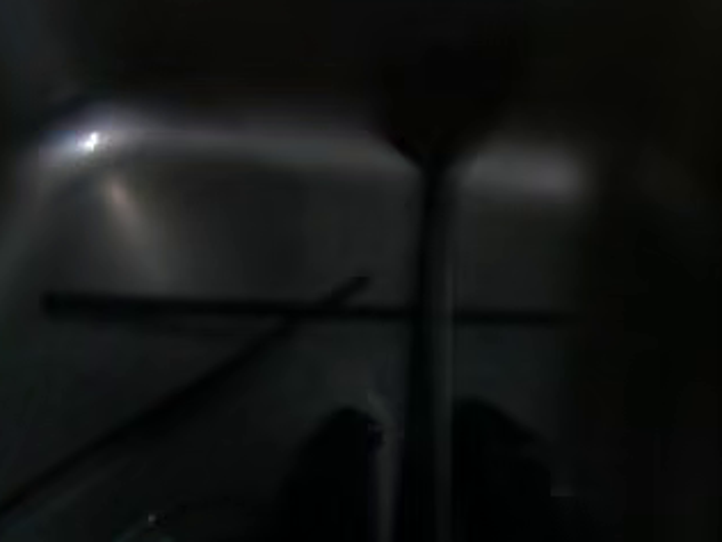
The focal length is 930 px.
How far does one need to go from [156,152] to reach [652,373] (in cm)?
23.2

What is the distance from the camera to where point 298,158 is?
40.6 centimetres

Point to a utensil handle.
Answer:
(435, 339)

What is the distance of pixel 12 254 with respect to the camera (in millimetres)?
391

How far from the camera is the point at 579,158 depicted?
1.281 ft

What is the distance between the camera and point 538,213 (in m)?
0.394

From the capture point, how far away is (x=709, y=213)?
1.207 ft

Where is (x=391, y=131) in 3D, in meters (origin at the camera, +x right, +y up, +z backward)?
(0.015, 0.062, -0.404)

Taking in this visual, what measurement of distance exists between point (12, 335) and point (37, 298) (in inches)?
0.75

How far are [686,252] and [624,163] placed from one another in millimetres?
46

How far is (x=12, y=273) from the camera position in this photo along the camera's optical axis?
1.276 feet

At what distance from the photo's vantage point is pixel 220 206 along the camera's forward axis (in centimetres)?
40.5

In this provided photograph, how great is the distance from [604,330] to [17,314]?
0.240 metres

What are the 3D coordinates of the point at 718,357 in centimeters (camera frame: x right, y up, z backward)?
(13.3, -3.1, -33.9)

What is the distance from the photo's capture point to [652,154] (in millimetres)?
381
